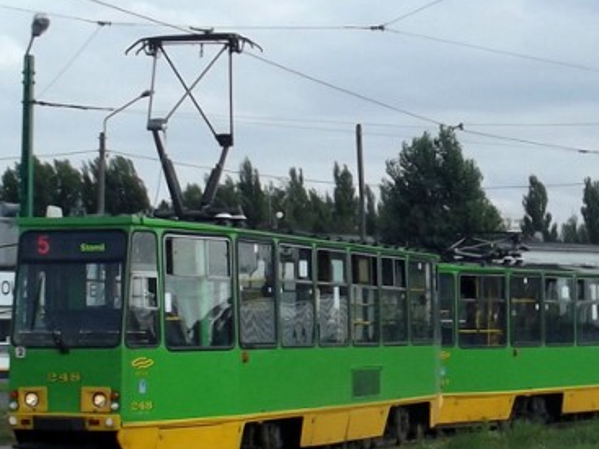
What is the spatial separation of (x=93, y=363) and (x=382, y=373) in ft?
21.0

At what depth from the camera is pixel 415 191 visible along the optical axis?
6188 cm

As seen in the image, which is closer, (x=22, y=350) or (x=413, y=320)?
(x=22, y=350)

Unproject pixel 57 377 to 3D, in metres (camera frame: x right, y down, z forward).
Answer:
(-2.47, 1.57, 15.40)

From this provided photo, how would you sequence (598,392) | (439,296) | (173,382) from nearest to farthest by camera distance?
(173,382)
(439,296)
(598,392)

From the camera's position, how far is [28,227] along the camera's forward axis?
16.0 meters

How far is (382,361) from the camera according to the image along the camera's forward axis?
20669 mm

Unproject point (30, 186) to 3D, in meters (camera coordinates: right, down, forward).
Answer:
(-4.09, -0.57, 22.90)

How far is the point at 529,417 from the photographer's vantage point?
1065 inches

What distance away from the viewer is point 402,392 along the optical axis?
21.5m

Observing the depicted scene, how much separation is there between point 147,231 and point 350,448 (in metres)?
6.31

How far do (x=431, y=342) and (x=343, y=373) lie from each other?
3.66 metres

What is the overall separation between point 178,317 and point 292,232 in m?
2.88

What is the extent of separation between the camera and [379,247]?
20.7 meters

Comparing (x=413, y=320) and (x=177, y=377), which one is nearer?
(x=177, y=377)

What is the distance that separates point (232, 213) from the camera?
17.4 meters

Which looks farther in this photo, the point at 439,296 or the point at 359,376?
the point at 439,296

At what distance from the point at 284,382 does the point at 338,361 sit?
5.39 feet

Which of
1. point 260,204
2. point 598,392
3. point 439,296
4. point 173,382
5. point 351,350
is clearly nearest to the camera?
point 173,382

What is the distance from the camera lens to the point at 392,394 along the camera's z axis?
69.2 feet

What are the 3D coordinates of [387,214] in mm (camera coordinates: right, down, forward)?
(3629, -403, 62391)

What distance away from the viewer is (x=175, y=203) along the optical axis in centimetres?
1971

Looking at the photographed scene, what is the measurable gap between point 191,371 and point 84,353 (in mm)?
1171
